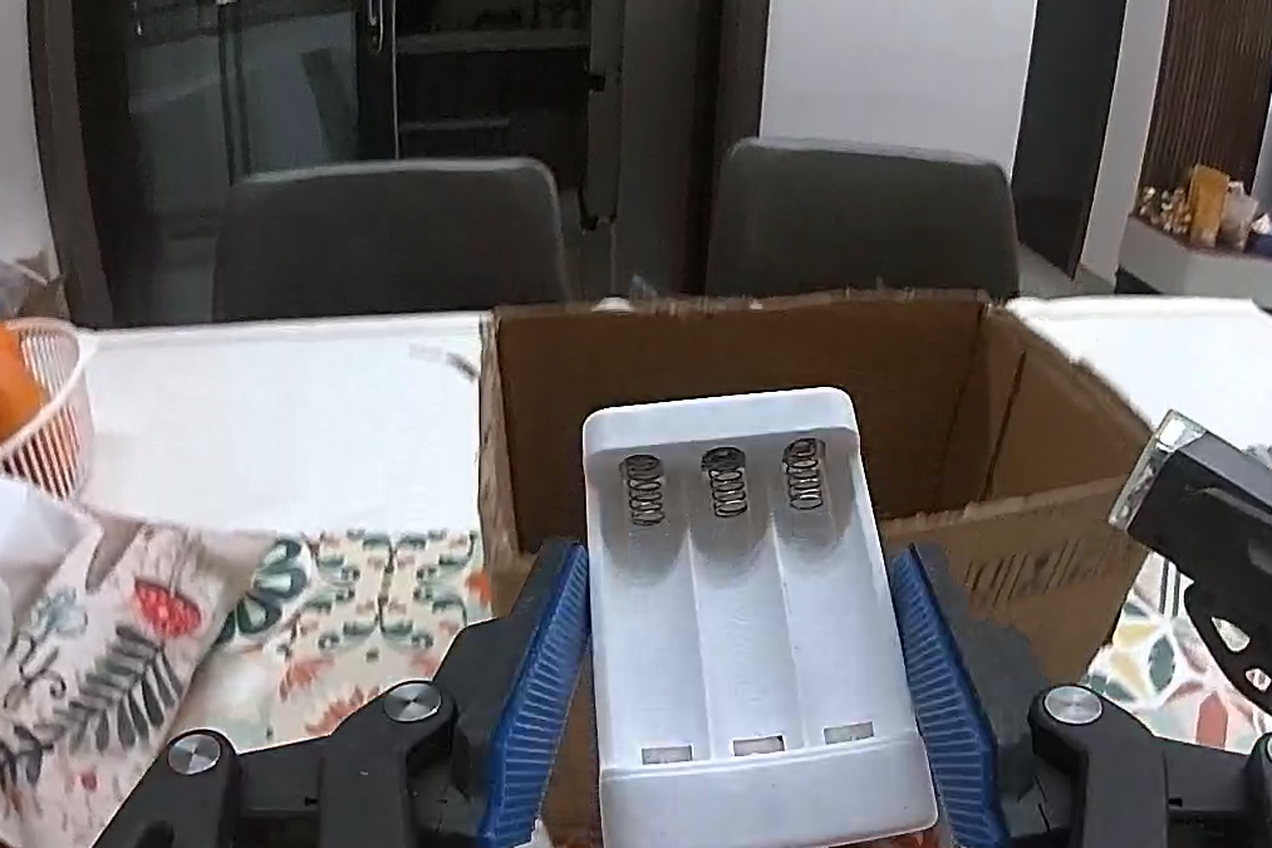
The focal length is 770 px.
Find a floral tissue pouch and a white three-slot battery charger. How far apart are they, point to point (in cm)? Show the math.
Floral tissue pouch: pixel (118, 692), depth ≈ 21.6 cm
White three-slot battery charger: pixel (752, 692), depth ≈ 10.6 cm
Offset in the image plane ≈ 26.9 cm
Depth offset = 21.6 - 10.6 = 11.0 cm
Total distance = sqrt(offset in the image plane^2 + depth offset^2) = sqrt(26.9^2 + 11.0^2) = 29.1 cm
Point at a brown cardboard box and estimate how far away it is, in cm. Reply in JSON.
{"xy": [997, 454], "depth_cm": 35.6}
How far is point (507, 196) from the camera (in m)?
0.696
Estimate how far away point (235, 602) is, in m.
0.318
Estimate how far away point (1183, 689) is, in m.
0.322
